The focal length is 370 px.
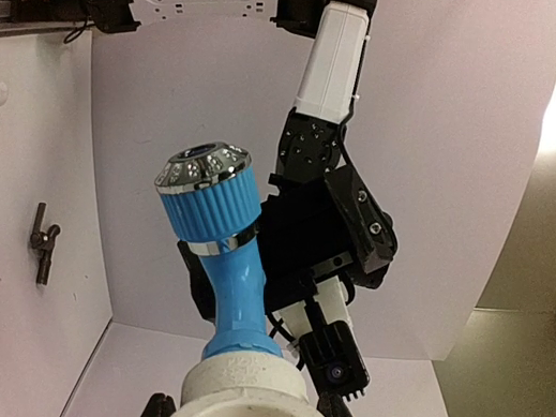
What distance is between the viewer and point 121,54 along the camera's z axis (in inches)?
24.90

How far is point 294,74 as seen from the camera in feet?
2.154

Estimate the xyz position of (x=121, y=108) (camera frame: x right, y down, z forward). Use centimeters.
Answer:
(-31.2, -20.3, 68.0)

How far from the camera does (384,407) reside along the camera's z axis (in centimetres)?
81.6

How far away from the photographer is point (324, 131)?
0.332 metres

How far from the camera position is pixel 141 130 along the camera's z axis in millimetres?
700

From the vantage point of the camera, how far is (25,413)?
0.468m

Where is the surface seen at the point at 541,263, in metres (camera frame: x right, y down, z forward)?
(1.101, 0.214, 1.262)

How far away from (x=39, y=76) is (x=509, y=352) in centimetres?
164.6

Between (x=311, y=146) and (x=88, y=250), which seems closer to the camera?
(x=311, y=146)

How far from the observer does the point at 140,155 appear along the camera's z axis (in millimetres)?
722

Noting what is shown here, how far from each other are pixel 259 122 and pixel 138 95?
246 millimetres

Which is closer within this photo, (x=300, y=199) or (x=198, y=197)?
(x=198, y=197)

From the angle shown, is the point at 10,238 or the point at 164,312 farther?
the point at 164,312

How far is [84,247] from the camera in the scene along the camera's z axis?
0.710m

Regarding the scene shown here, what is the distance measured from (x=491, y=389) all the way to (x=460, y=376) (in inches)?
5.05

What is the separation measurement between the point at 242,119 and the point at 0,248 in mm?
482

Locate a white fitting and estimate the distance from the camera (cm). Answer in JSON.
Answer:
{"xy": [245, 412], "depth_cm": 6.6}
